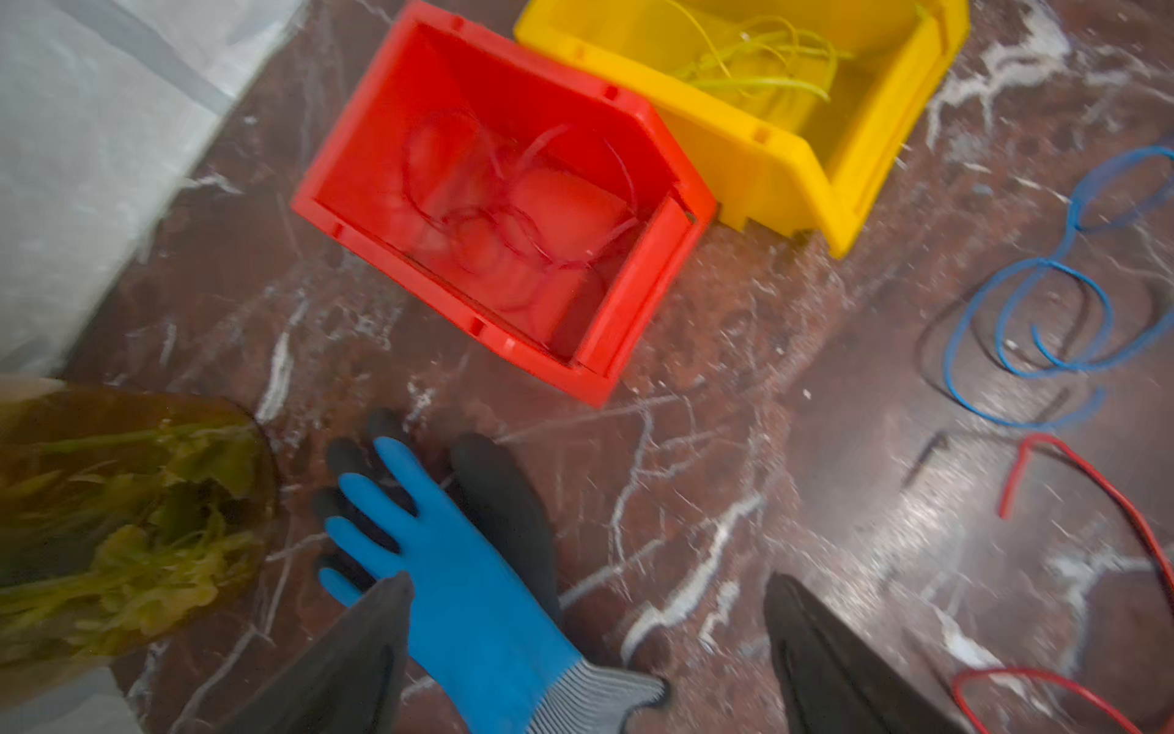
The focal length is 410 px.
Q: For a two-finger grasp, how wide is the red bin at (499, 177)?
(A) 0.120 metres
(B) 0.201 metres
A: A
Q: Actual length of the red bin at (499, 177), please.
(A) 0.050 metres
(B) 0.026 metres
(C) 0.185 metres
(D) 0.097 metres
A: C
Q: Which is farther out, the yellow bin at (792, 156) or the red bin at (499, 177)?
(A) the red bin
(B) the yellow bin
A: A
